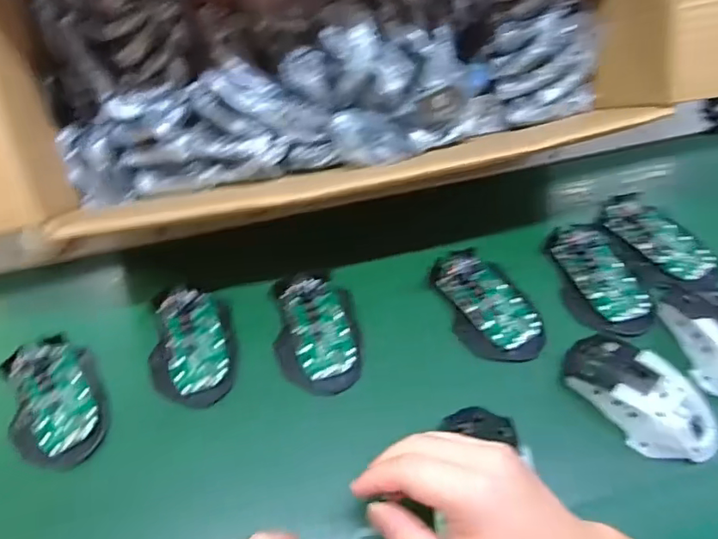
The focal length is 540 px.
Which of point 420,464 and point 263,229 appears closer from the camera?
point 420,464

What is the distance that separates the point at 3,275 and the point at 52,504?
0.846 feet

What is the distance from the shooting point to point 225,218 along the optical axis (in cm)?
55.1

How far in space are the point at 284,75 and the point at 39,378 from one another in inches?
12.94

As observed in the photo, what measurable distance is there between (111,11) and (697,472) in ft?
2.053

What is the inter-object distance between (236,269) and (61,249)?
0.290 meters

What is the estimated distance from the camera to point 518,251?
21.21 inches

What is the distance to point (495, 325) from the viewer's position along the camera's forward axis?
47.6 cm

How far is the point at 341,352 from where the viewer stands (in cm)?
45.7

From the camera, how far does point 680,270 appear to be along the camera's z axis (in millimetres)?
514

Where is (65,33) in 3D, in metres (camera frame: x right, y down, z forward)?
(-0.236, -0.190, 0.419)

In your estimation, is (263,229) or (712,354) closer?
(712,354)

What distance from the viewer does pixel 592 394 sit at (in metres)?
0.445

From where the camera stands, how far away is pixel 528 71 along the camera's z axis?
51.1cm

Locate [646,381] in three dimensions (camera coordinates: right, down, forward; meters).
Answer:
(0.215, 0.084, 0.421)

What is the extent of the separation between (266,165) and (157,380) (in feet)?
0.679

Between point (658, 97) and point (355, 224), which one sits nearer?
point (658, 97)

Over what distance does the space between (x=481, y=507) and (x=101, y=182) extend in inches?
15.34

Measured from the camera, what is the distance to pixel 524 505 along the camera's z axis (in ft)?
1.000

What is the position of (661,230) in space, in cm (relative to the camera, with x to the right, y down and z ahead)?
(29.2, -3.8, 54.2)

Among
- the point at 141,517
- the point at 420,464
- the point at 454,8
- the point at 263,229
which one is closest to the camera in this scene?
the point at 420,464

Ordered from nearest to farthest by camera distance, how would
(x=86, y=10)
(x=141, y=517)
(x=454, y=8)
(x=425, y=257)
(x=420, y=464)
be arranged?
(x=420, y=464), (x=86, y=10), (x=454, y=8), (x=425, y=257), (x=141, y=517)

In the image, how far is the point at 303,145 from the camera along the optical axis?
0.487 m
